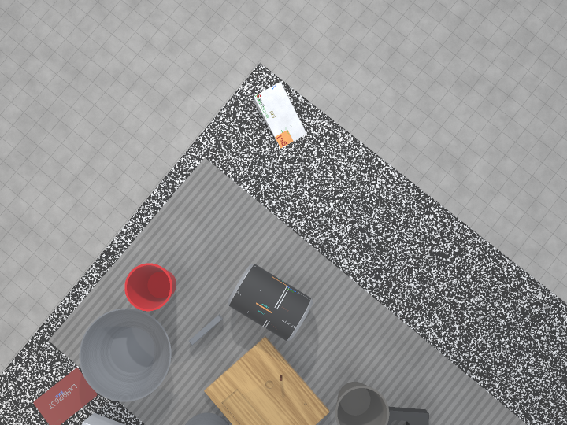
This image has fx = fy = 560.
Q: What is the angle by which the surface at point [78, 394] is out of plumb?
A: About 90 degrees.
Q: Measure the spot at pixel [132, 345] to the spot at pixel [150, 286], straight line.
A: About 10 centimeters.
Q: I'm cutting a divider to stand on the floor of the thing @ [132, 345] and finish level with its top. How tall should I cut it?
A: About 4 centimeters.
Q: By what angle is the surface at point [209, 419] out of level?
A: About 90 degrees.
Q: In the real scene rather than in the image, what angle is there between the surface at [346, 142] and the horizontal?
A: About 0 degrees.
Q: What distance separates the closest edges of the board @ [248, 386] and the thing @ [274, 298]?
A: About 2 centimeters.
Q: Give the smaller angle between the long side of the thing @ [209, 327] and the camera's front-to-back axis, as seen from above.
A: About 49 degrees.
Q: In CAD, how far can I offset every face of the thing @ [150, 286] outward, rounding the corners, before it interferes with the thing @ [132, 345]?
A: About 1 centimeter.
